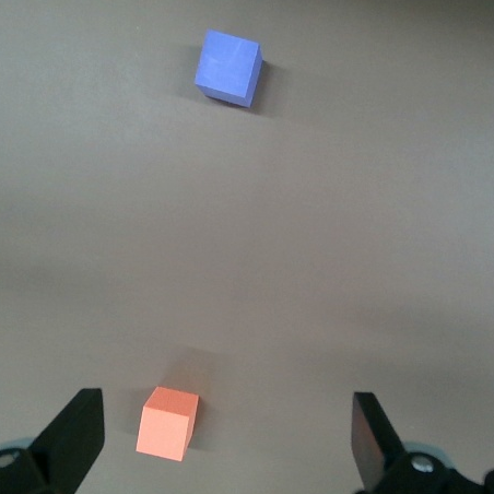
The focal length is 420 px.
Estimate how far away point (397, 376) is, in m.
0.562
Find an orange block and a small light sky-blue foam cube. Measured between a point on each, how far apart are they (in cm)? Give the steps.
Orange block: at (167, 419), depth: about 53.2 cm
Small light sky-blue foam cube: at (231, 58), depth: about 46.2 cm
Difference across the image: about 43.3 cm
Depth difference = 53.2 - 46.2 = 7.0 cm
Distance = sqrt(difference across the image^2 + depth difference^2) = sqrt(43.3^2 + 7.0^2) = 43.9 cm
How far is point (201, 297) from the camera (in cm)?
56.4
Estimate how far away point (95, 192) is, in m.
0.552
